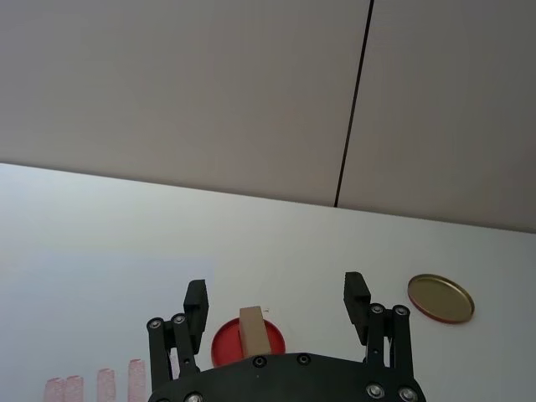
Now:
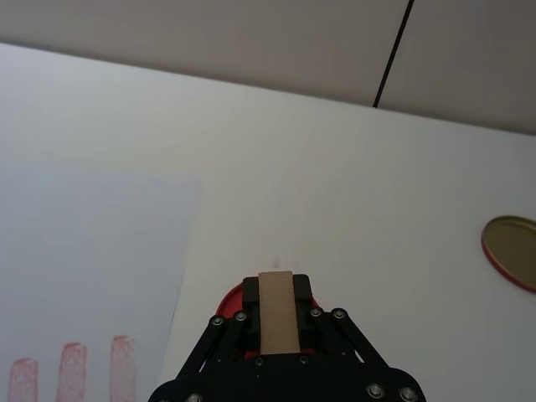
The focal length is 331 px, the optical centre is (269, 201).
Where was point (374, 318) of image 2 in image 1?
[333, 344]
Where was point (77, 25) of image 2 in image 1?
[122, 154]
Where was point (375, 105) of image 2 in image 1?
[335, 205]
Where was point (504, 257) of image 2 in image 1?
[423, 302]
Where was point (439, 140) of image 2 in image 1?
[378, 226]
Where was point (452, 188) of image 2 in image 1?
[387, 258]
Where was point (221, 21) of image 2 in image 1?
[224, 151]
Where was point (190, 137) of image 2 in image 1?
[202, 228]
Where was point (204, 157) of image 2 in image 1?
[212, 241]
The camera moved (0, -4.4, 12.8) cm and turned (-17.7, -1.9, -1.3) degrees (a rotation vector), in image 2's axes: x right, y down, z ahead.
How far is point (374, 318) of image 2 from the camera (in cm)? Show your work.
In image 1: (333, 344)
Lens distortion: small
Without the rotation = (333, 344) rotated by (17.7, 1.9, 1.3) degrees = (337, 236)
Parallax in y = 236 - 318 = -82 px
Pixels from centre = 236 - 201 = 35 px
Depth = (focal length × move down - pixels from centre × move ahead) / parallax = (331 × (-4.4) - 35 × 12.8) / (-82) = (-1456.4 - 448) / (-82) = -1904.4 / (-82) = 23.2 cm
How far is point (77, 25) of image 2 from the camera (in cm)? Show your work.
In image 1: (122, 154)
Lens distortion: small
Without the rotation = (122, 154) rotated by (17.7, 1.9, 1.3) degrees = (124, 39)
Parallax in x = 124 - 77 = 47 px
Pixels from centre = 124 - 269 = -145 px
Depth = (focal length × move right - pixels from centre × move ahead) / parallax = (331 × 0 - (-145) × 12.8) / 47 = (0 - (-1856)) / 47 = 1856 / 47 = 39.5 cm
